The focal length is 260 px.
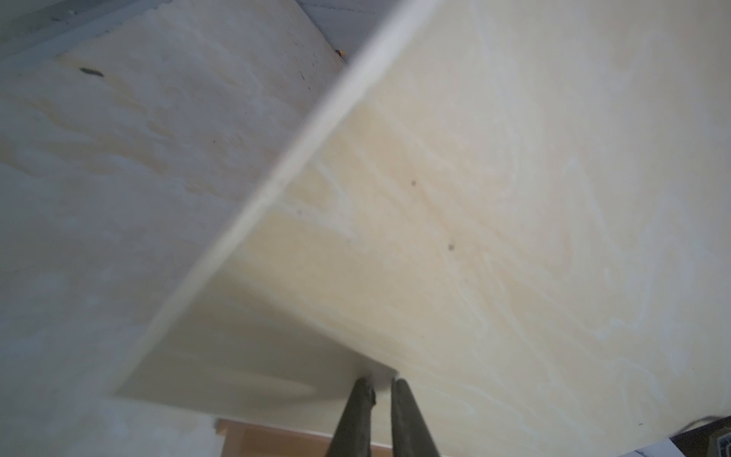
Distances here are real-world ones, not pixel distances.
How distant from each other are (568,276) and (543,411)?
0.09m

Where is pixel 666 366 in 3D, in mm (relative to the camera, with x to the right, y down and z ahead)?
(135, 54, 118)

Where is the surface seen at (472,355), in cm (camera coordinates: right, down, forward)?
(3.4, 3.7, 8.9)

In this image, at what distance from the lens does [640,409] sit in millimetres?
142

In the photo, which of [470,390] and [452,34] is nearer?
[452,34]

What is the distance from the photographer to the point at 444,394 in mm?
101

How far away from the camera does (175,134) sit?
15.8cm

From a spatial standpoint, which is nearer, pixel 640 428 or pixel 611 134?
pixel 611 134

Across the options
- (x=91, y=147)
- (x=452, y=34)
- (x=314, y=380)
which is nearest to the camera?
(x=452, y=34)

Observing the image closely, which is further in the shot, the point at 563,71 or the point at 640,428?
the point at 640,428

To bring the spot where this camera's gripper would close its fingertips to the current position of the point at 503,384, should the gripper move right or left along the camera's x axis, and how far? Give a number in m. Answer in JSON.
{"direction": "right", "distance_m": 0.053}

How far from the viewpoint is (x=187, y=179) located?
0.16 metres

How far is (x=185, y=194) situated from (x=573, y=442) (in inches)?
10.81

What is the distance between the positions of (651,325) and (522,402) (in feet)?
0.19

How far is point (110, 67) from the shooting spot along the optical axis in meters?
0.14

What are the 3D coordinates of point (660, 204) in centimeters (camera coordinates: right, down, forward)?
(6.8, -0.9, 6.1)

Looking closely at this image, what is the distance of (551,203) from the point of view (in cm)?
5.6

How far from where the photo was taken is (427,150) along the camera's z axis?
4.6 centimetres

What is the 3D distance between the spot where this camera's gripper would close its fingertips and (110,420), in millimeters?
114

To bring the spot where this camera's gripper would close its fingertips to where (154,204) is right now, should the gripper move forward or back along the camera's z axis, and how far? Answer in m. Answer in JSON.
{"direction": "forward", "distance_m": 0.045}

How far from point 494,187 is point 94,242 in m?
0.17

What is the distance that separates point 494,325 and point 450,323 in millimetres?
15

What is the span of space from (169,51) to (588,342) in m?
0.28

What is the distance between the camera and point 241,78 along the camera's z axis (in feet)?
0.67

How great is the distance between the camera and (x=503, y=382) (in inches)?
4.06

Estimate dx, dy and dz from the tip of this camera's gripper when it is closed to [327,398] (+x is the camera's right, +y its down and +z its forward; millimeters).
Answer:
(-18, 5, 2)

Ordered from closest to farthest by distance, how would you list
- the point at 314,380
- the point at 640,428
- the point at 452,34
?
the point at 452,34, the point at 314,380, the point at 640,428
